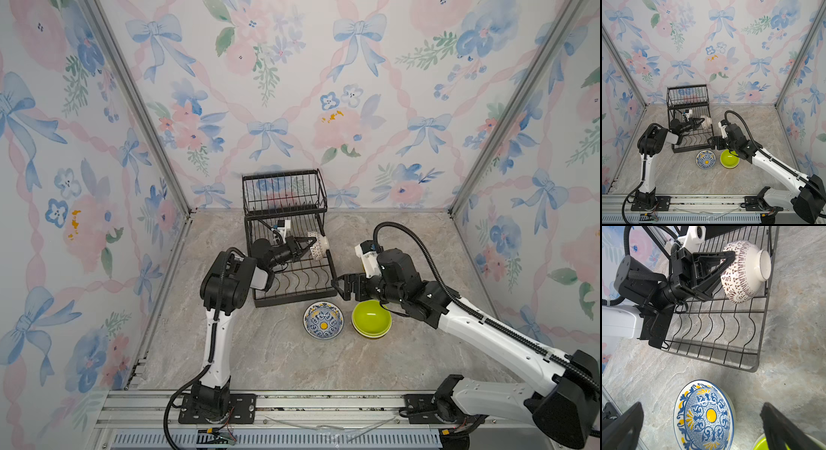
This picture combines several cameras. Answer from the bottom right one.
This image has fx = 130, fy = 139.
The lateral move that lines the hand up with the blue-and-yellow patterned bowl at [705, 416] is 2 mm to the right.
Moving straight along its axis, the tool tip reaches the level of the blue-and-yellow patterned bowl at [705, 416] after 105 mm.
